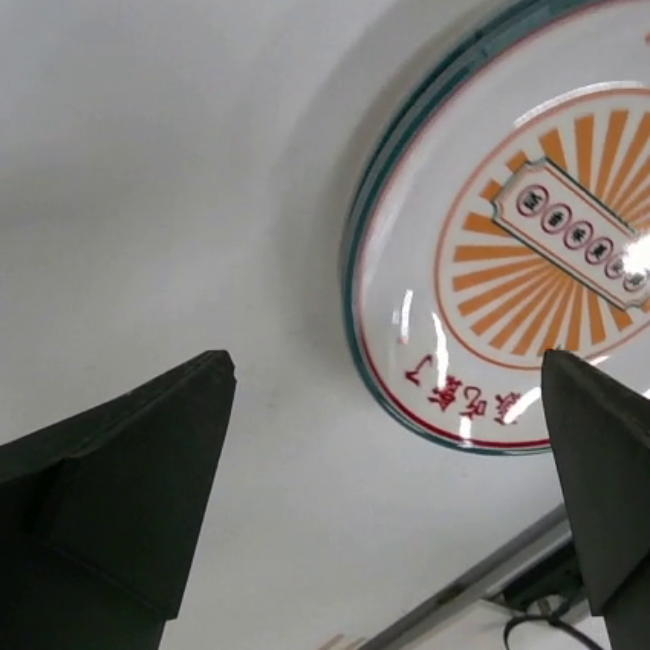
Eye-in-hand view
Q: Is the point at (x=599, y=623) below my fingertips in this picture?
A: Yes.
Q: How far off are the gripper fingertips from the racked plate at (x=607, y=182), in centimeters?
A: 13.0 centimeters from the fingertips.
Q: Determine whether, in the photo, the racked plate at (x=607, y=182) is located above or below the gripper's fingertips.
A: The racked plate at (x=607, y=182) appears above the gripper's fingertips in the photo.
